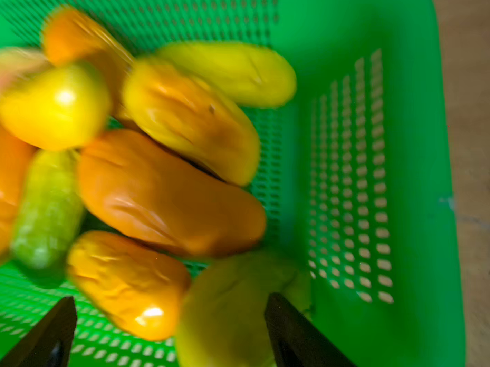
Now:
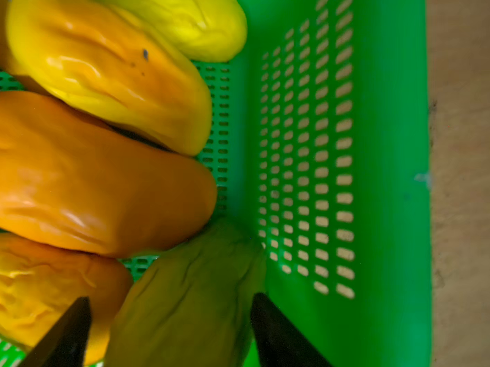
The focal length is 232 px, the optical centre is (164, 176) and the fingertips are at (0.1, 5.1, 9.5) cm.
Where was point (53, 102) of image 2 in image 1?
[146, 137]
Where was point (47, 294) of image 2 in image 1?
[127, 276]
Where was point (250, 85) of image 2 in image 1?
[300, 125]
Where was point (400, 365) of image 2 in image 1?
[437, 362]
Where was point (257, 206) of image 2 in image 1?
[307, 228]
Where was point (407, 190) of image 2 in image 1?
[432, 210]
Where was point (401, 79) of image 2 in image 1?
[424, 124]
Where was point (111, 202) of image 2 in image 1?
[184, 212]
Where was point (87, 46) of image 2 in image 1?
[174, 104]
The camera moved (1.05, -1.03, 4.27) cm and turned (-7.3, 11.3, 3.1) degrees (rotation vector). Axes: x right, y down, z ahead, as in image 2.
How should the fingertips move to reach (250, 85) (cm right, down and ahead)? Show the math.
Match in image 1: (300, 125)
Lens distortion: small
Corrected for the turn = (300, 125) rotated by (7.3, -11.3, -3.1) degrees = (244, 93)
Shift in y = 93 - 85 = 8 px, too small to triangulate
Depth by eye ≈ 16.6 cm
Right of the camera ≈ 6.1 cm
Down from the camera ≈ -6.0 cm
From the fingertips = (right, down, depth) - fingertips = (6.1, -6.0, 16.6) - (0.1, 5.1, 9.5) = (6.0, -11.1, 7.1) cm
Would closing now pinch that exact spot? no
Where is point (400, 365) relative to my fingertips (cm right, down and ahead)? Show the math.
Match in image 1: (437, 362)
Lens distortion: small
Corrected for the turn = (437, 362) rotated by (7.3, -11.3, -3.1) degrees = (340, 282)
Shift in y = 282 - 365 = -83 px
Pixels from centre = 282 - 176 = 106 px
Depth = (focal length × move down - pixels from centre × move ahead) / shift = (232 × (-1.03) - 106 × 4.27) / (-83) = (-238.96 - 452.62) / (-83) = -691.58 / (-83) = 8.3 cm
Right of the camera ≈ 8.5 cm
Down from the camera ≈ 6.4 cm
From the fingertips = (right, down, depth) - fingertips = (8.5, 6.4, 8.3) - (0.1, 5.1, 9.5) = (8.4, 1.3, -1.2) cm
Would closing now pinch that exact spot? no
